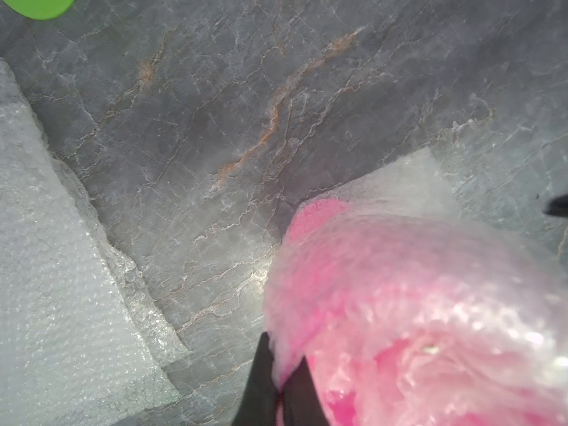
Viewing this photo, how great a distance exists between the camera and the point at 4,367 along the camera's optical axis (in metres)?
0.234

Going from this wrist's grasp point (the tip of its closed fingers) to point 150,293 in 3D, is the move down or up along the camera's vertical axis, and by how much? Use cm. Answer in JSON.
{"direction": "down", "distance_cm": 2.8}

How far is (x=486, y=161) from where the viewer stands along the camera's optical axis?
0.747 feet

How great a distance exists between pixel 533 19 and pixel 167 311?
40.8 cm

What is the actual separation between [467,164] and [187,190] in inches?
10.17

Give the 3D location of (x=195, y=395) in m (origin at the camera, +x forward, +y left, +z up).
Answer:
(0.264, 0.100, -0.191)

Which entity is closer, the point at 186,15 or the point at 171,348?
the point at 186,15

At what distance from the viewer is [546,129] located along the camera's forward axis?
22.5cm

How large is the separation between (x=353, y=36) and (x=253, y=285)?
0.743 feet

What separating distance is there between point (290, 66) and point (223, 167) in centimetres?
9.9

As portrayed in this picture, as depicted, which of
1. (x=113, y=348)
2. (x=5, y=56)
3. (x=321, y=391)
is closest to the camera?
(x=321, y=391)

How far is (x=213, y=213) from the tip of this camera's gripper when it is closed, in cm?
15.0

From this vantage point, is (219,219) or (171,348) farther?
(171,348)

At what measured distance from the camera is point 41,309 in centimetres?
22.3

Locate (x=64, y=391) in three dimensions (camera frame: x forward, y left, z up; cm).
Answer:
(24.2, 23.3, -17.7)

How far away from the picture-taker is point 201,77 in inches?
7.79

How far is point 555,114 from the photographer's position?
0.222 meters

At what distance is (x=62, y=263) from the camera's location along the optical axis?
0.218 meters

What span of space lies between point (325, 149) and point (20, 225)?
0.286 m

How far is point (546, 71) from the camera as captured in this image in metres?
0.214

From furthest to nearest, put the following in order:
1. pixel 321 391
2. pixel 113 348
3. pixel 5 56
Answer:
pixel 113 348
pixel 5 56
pixel 321 391

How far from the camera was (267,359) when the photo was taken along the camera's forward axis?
77 mm

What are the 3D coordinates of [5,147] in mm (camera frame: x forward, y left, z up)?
(184, 230, 50)

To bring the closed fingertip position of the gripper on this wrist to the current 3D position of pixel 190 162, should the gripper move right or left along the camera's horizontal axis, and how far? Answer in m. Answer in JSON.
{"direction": "left", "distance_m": 0.080}

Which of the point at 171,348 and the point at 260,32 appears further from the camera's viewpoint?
the point at 171,348

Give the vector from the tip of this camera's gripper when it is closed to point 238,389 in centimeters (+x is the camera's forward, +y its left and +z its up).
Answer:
(17.1, 4.7, -13.5)

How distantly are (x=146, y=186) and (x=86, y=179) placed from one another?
0.178 feet
